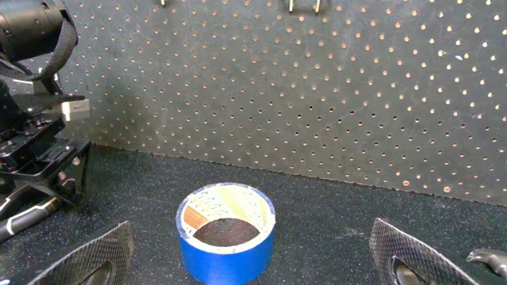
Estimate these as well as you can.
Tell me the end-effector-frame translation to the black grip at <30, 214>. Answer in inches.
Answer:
9.5 inches to the left, 4.9 inches down, 5.2 inches forward
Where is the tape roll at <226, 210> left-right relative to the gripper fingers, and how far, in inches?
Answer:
1.3 inches to the left
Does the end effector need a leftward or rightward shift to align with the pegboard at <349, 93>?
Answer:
right
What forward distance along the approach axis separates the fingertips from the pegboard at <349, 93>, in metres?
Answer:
approximately 0.233 metres
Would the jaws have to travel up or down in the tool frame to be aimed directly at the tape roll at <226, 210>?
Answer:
down
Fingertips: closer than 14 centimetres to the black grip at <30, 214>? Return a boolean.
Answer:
false
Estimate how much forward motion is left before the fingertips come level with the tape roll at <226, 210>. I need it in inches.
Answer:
approximately 6.0 inches
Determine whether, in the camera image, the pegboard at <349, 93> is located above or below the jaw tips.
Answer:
above
